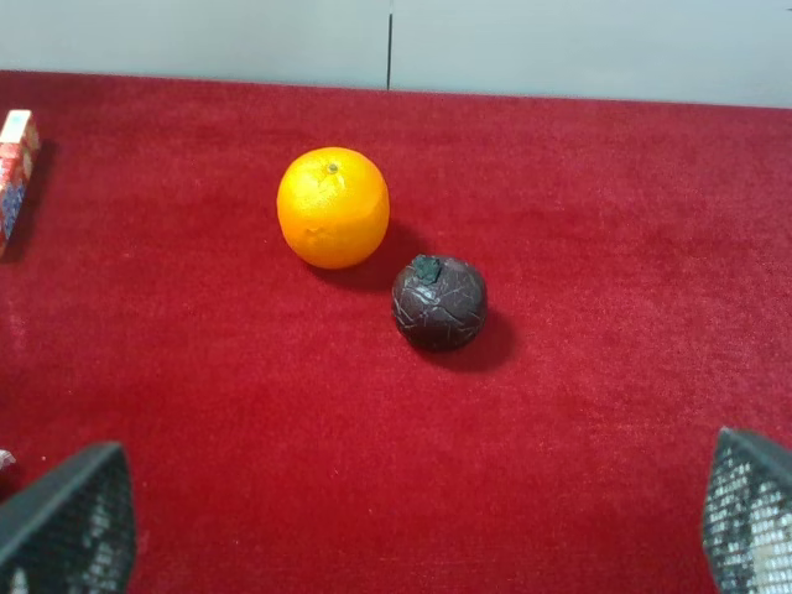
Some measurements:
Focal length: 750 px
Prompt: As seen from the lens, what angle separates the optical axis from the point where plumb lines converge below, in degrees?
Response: 41

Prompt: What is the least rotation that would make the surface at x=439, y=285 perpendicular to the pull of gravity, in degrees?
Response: 14

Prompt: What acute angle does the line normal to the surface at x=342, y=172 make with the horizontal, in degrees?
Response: 82

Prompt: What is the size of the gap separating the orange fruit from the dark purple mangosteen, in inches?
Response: 1.5

